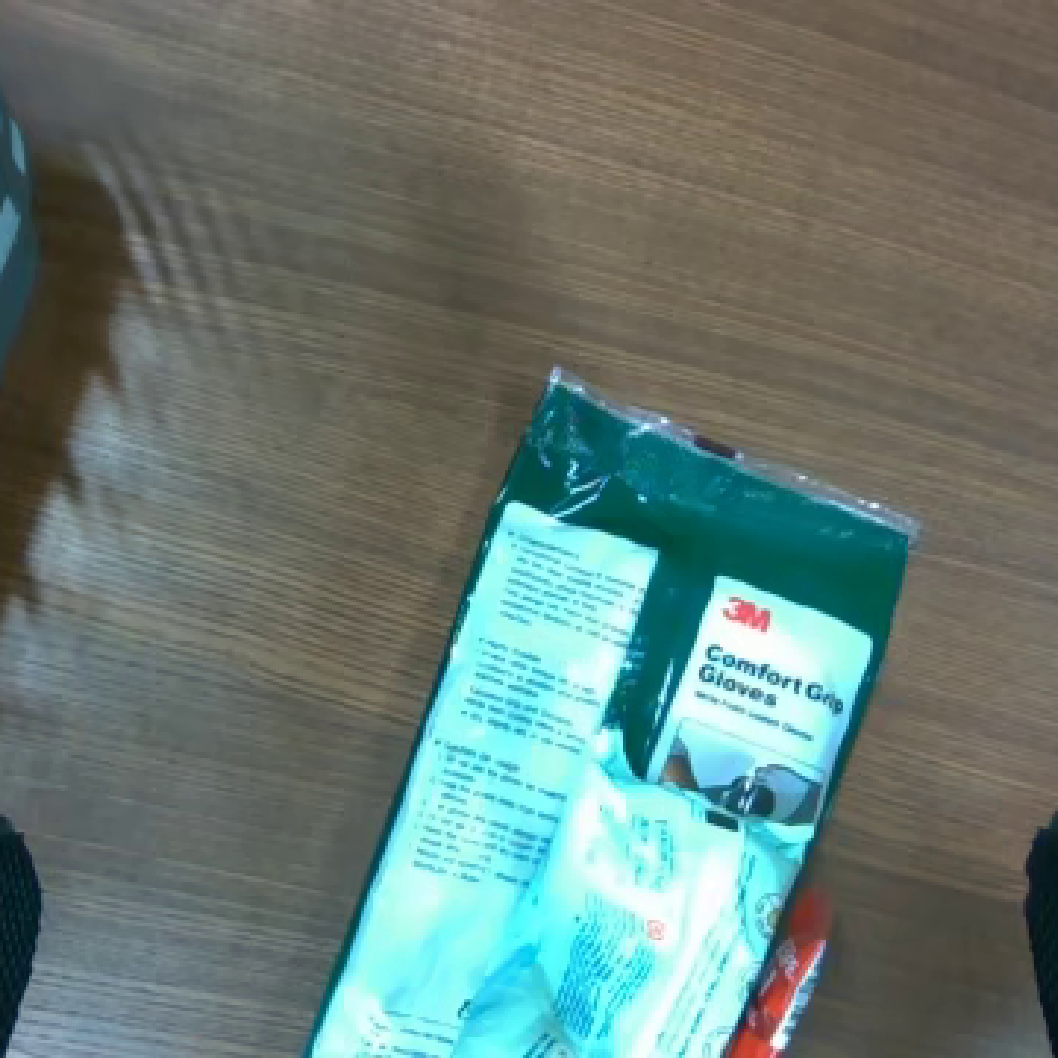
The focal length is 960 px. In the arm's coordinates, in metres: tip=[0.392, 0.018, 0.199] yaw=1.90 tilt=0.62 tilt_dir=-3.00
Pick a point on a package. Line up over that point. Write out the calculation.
Package: pixel (671, 627)
Where the gripper would land: (449, 737)
Gap right in the picture ≈ 0.069 m
Gap up in the picture ≈ 0.035 m
Picture right, in the arm's axes = (cos(yaw), sin(yaw)) = (cos(1.90), sin(1.90)) = (-0.323, 0.946)
Picture up, in the arm's axes = (-sin(yaw), cos(yaw)) = (-0.946, -0.323)
Move = gap right × picture right + gap up × picture up = 0.069 × (-0.323, 0.946) + 0.035 × (-0.946, -0.323) = (-0.055, 0.054) m
Target = tip + move = (0.392, 0.018) + (-0.055, 0.054) = (0.337, 0.072) m
Distance to move = √((-0.055)² + 0.054²) = 0.077 m
Already lined up (within 0.02 m)? 0.077 ≥ 0.02, so no
